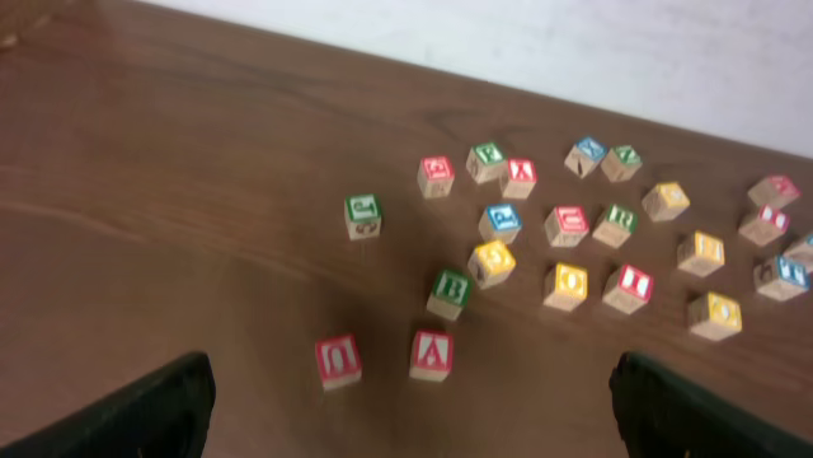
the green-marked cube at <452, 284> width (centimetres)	3.1
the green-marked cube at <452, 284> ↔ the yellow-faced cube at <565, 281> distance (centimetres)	10.7
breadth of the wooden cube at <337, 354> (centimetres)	3.1
